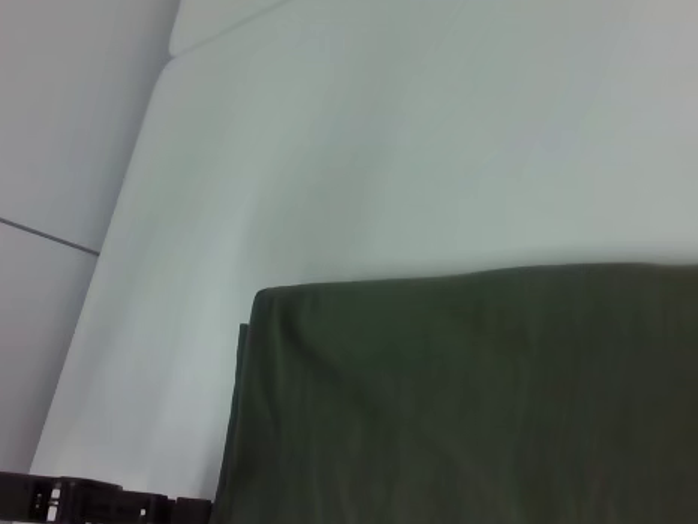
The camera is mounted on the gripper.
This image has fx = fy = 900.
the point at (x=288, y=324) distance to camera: 50.2 cm
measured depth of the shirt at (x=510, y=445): 35.3 cm
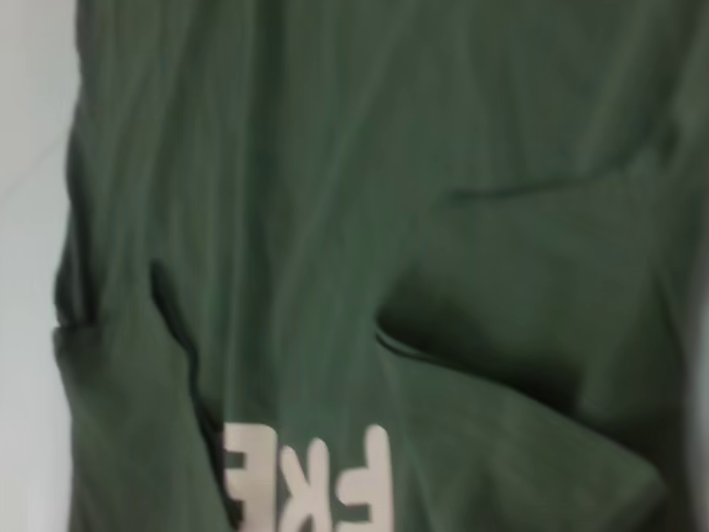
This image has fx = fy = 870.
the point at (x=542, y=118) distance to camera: 27.6 cm
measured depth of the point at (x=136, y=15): 54.7 cm
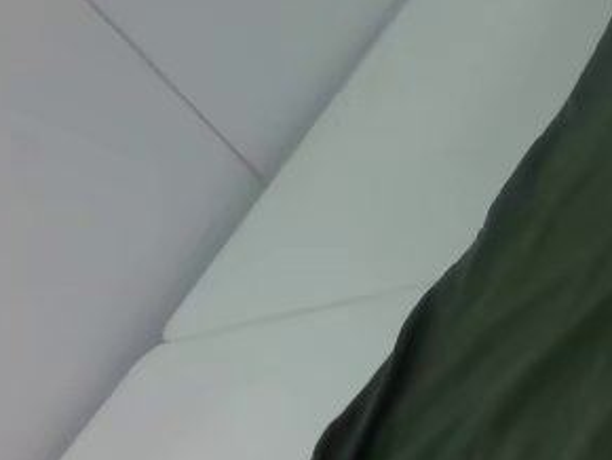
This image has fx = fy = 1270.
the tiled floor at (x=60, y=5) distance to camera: 107.6 cm
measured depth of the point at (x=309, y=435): 71.7 cm
